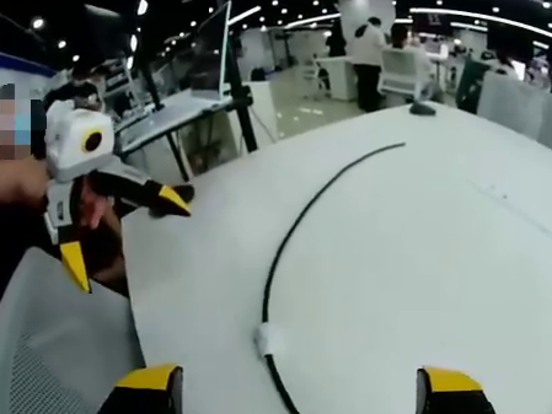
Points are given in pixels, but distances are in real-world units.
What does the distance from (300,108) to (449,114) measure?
3.15 metres

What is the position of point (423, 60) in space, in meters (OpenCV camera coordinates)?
(1.470, -1.590, 2.073)

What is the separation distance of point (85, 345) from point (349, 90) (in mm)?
4042

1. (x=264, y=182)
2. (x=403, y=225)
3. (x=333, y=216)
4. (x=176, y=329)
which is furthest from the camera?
(x=264, y=182)

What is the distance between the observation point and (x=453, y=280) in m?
0.24

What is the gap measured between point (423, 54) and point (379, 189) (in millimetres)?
2624

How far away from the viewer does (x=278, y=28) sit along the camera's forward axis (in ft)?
15.90

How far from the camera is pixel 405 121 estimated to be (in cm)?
72.1

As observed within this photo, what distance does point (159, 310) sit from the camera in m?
0.29

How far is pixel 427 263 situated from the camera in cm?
27.3

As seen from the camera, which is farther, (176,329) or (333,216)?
(333,216)

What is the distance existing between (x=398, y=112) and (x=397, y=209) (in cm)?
61.0

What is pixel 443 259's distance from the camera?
27.1 centimetres

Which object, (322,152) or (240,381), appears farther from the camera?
(322,152)

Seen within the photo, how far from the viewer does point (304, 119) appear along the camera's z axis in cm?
323.7

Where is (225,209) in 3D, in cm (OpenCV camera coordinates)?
(-8.7, 0.3, 44.8)

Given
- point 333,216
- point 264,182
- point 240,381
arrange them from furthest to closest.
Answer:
point 264,182 > point 333,216 > point 240,381

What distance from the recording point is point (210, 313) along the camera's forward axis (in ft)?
0.89

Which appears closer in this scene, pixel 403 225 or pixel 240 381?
pixel 240 381

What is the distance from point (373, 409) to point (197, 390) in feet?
0.54

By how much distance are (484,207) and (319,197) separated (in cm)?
29.4

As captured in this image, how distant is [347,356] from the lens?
203 mm

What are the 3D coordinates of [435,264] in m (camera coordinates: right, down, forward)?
(0.194, 0.065, 0.267)
